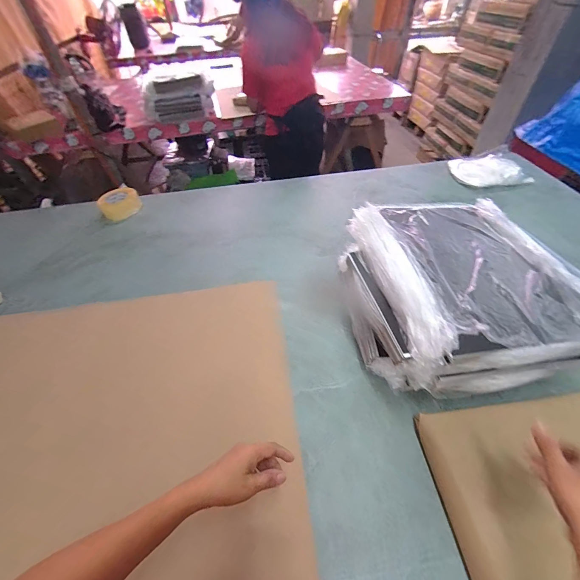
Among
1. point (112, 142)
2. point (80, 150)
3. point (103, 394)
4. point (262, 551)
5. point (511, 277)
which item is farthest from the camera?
point (80, 150)

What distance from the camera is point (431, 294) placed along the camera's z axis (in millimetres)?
451

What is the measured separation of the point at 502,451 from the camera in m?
0.46

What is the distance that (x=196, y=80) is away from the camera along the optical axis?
1.70m

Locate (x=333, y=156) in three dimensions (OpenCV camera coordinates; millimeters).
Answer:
(339, -1037, 2201)

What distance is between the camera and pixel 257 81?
146.5 centimetres

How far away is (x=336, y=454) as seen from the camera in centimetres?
50.6

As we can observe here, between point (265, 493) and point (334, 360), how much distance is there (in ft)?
0.91

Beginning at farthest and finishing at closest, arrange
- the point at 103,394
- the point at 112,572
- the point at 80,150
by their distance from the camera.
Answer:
the point at 80,150 > the point at 103,394 > the point at 112,572

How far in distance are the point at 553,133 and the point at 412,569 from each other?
1655mm

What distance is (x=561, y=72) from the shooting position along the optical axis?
1804mm

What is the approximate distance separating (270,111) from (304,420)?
1580mm

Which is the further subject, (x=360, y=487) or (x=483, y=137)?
(x=483, y=137)

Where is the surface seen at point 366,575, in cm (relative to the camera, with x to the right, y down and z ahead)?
(10.9, 41.0, 40.5)

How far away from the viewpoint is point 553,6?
5.454ft

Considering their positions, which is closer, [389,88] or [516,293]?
[516,293]

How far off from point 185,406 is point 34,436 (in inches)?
15.37

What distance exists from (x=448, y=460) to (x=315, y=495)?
23.3 centimetres

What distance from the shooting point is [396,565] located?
41.0 cm

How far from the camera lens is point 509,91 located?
1.98m

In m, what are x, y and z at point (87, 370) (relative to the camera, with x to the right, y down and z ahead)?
(-0.624, 0.248, 0.872)

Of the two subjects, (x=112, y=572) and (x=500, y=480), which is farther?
(x=500, y=480)

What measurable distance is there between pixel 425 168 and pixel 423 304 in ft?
3.08
